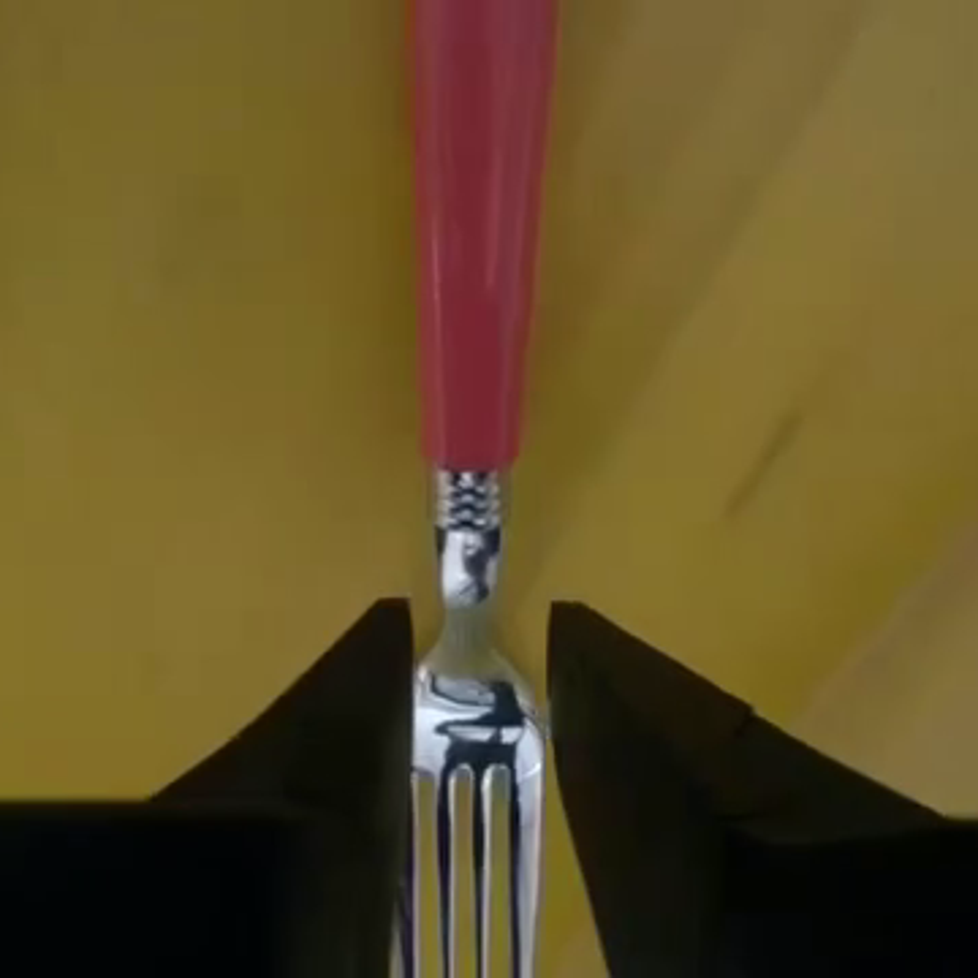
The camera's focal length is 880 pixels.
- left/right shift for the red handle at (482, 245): left: 0.3 cm
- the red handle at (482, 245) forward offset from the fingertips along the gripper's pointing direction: 0.8 cm
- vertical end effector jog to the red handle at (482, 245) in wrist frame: up: 4.8 cm
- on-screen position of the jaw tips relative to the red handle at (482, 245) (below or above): below
